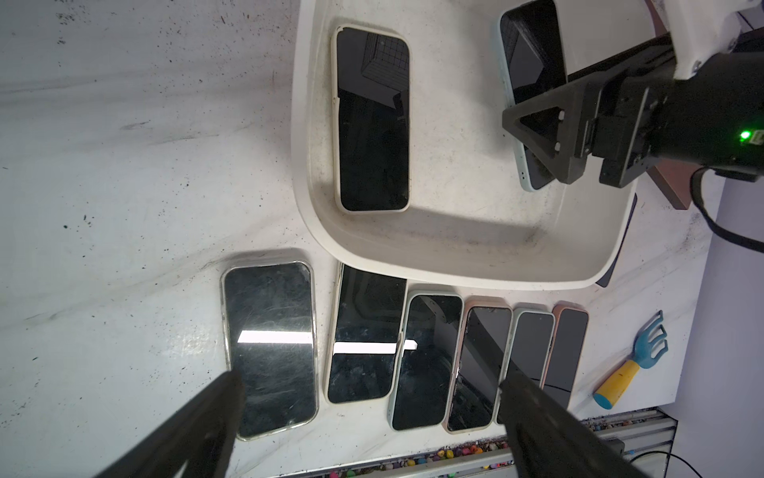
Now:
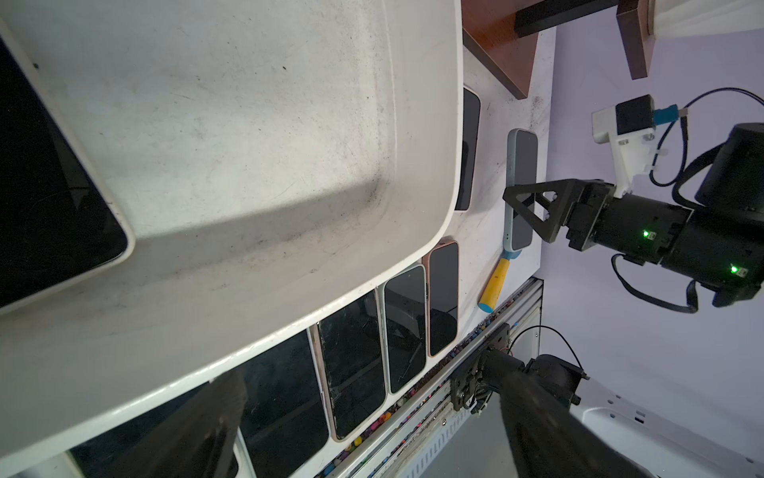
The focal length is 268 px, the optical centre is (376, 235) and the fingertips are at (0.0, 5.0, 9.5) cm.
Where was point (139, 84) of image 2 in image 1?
[437, 126]
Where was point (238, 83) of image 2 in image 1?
[478, 137]
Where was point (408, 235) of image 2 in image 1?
[561, 270]
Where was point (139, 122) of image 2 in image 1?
[430, 145]
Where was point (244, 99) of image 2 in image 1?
[477, 147]
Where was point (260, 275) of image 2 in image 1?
[454, 255]
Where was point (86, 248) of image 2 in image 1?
[391, 198]
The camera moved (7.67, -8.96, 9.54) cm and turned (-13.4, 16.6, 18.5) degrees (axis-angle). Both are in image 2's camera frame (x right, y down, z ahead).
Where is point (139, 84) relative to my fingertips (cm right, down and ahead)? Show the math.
In image 1: (437, 126)
Lens distortion: small
Without the rotation = (437, 126) rotated by (13.4, -16.6, -18.5) degrees = (308, 42)
Disparity in x = 308 - 139 = 169 px
Pixels from centre = 308 - 376 = -68 px
Depth = (focal length * move right - pixels from centre * move ahead) / disparity = (268 * 7.67 - (-68) * 9.54) / 169 = (2055.56 - (-648.72)) / 169 = 2704.28 / 169 = 16.0 cm
Right of the camera ≈ -14.1 cm
Down from the camera ≈ -8.4 cm
Offset = (right, down, depth) - fingertips = (-14.1, -8.4, 16.0) - (0.0, 5.0, 9.5) = (-14.1, -13.4, 6.5) cm
Between the fingers? no
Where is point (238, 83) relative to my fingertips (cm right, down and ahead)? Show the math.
In image 1: (478, 137)
Lens distortion: small
Without the rotation = (478, 137) rotated by (13.4, -16.6, -18.5) degrees = (355, 48)
Disparity in x = 355 - 238 = 117 px
Pixels from centre = 355 - 376 = -21 px
Depth = (focal length * move right - pixels from centre * move ahead) / disparity = (268 * 7.67 - (-21) * 9.54) / 117 = (2055.56 - (-200.34)) / 117 = 2255.9 / 117 = 19.3 cm
Right of the camera ≈ -9.9 cm
Down from the camera ≈ -10.3 cm
Offset = (right, down, depth) - fingertips = (-9.9, -10.3, 19.3) - (0.0, 5.0, 9.5) = (-9.9, -15.3, 9.8) cm
Between the fingers? no
